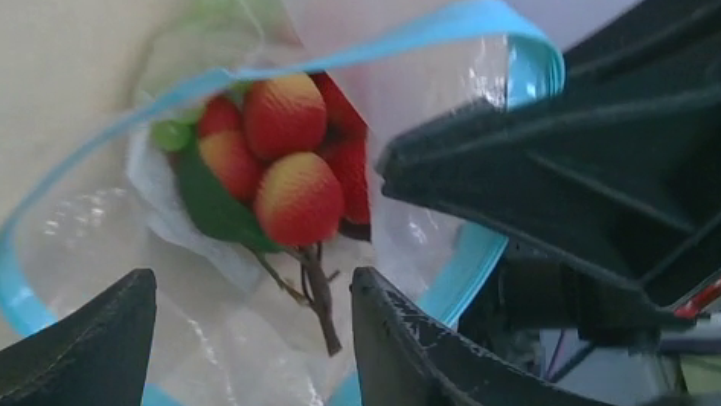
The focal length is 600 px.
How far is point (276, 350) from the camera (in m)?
0.336
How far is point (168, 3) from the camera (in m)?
0.321
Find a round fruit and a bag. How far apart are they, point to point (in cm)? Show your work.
Round fruit: at (299, 205), depth ≈ 24.4 cm
Bag: at (244, 380), depth ≈ 31.6 cm
Offset in the image plane ≈ 10.0 cm
Depth offset = 31.6 − 24.4 = 7.2 cm
Straight-line distance = √(offset in the image plane² + depth offset²) = √(10.0² + 7.2²) = 12.3 cm
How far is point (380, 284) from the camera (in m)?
0.131
